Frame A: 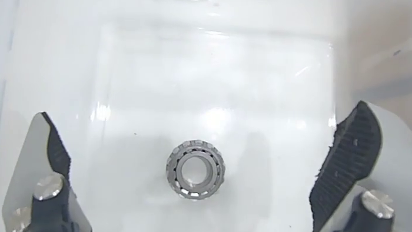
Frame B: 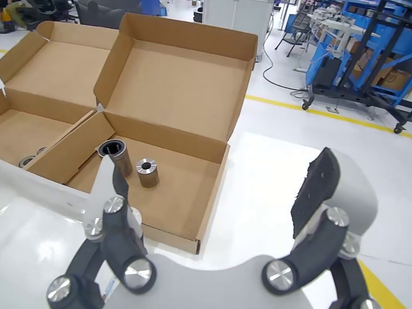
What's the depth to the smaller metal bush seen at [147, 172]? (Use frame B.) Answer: 354 millimetres
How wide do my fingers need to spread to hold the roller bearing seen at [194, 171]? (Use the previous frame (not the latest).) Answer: 36 millimetres
